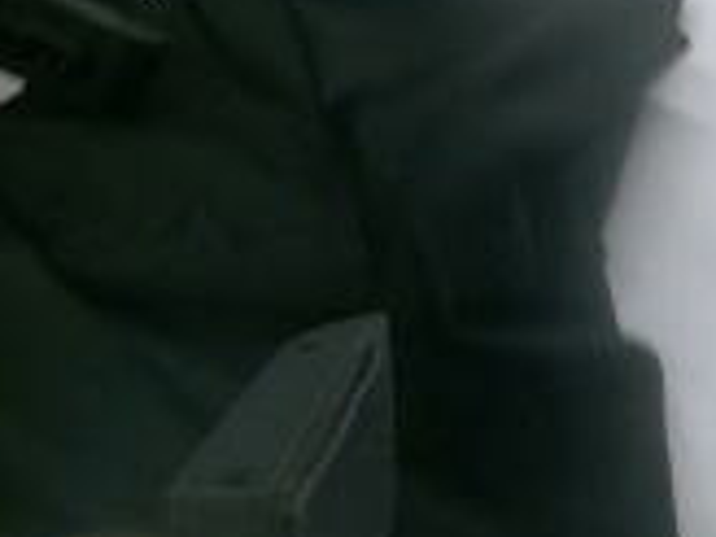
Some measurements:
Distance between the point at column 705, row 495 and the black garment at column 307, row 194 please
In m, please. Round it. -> 0.11 m.
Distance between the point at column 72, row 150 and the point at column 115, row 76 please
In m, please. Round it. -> 0.02 m.
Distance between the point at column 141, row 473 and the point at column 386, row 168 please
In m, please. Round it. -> 0.08 m.
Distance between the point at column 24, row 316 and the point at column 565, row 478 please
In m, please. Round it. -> 0.12 m.
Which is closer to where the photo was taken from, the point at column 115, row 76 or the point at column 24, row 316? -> The point at column 24, row 316.
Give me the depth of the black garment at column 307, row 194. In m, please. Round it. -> 0.22 m.
